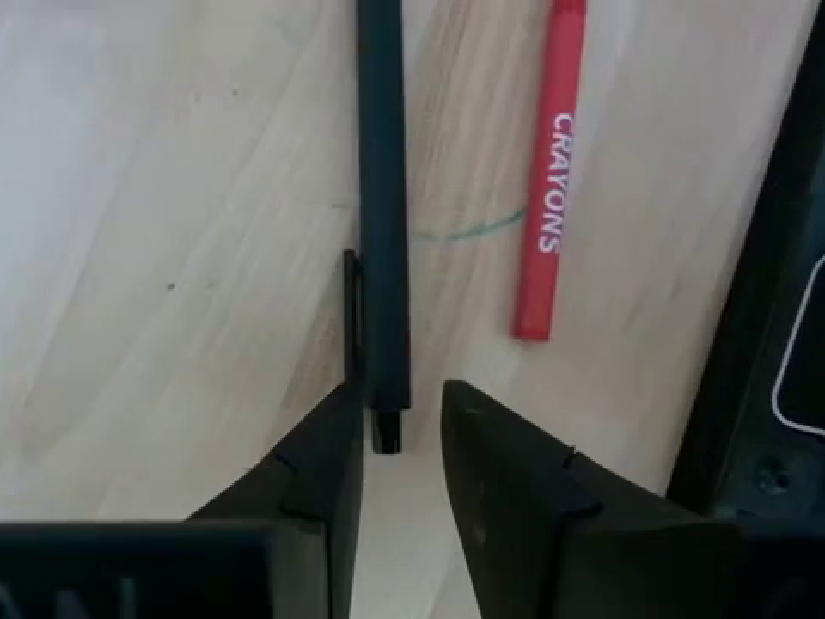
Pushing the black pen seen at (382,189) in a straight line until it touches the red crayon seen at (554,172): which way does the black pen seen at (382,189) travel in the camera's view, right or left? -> right
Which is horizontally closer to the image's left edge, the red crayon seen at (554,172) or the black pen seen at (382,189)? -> the black pen
